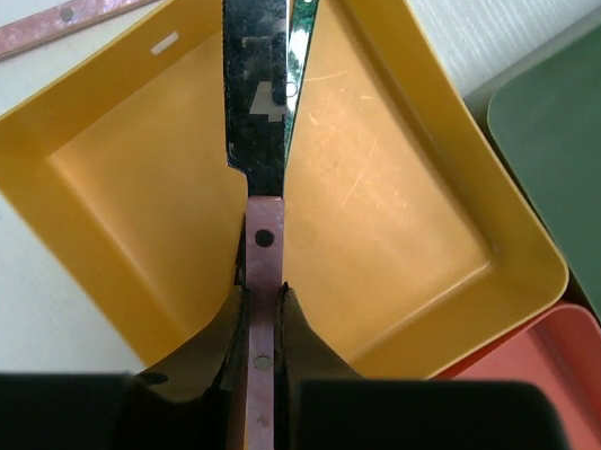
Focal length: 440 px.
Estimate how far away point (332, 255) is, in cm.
24.8
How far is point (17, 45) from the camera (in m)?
0.220
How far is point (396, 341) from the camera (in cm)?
24.9
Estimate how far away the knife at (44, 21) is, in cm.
22.0
